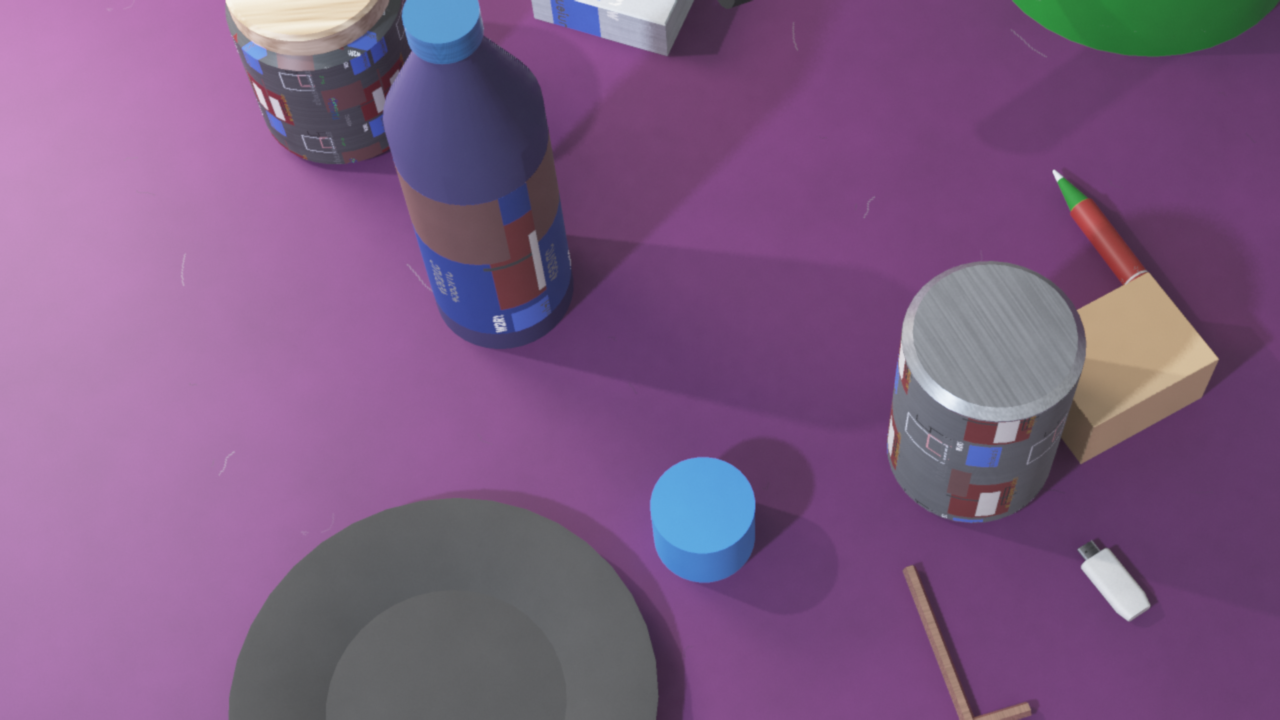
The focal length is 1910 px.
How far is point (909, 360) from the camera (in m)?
0.771
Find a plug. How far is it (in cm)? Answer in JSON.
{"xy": [1113, 581], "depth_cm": 82.8}
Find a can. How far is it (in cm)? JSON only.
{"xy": [983, 389], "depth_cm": 75.9}
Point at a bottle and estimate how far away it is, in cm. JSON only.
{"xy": [478, 178], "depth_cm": 77.9}
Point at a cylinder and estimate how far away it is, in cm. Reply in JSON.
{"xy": [703, 519], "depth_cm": 82.2}
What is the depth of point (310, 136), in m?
0.934
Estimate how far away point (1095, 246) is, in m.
0.907
